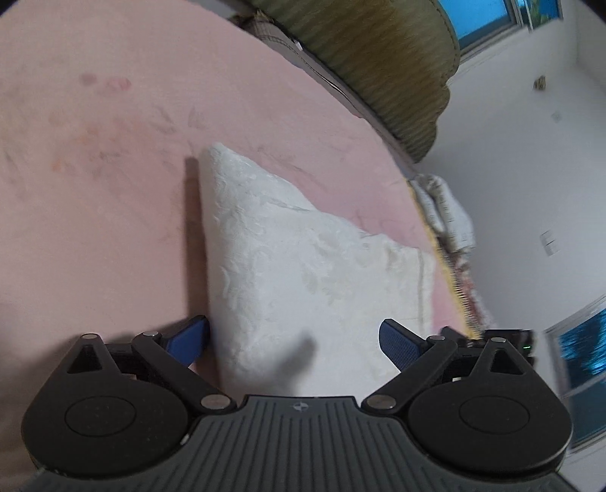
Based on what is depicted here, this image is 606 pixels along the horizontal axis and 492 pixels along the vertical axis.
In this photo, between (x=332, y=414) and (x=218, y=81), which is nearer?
(x=332, y=414)

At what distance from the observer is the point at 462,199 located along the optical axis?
1.76 metres

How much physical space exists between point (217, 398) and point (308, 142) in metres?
0.35

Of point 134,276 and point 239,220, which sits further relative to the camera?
point 239,220

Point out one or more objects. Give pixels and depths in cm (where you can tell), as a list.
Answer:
- green padded headboard (378,56): 118.8 cm
- cream patterned pants (303,265)
- pink bedspread (94,189): 11.6 cm

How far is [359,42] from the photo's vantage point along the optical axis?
1099 mm

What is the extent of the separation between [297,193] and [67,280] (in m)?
0.16

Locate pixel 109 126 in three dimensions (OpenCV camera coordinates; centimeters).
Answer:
(-12.4, -8.4, 13.5)

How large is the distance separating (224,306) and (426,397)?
0.350 feet

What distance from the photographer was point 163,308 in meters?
0.12

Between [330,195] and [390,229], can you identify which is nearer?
[330,195]

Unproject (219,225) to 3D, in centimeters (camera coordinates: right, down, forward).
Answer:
(-4.5, -1.7, 14.9)

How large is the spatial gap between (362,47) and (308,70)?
0.53m

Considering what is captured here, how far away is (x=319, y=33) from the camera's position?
40.45 inches

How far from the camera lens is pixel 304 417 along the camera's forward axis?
2.24 inches

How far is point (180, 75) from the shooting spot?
0.692ft

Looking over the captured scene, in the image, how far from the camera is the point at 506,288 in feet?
4.79

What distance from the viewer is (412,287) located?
0.32m
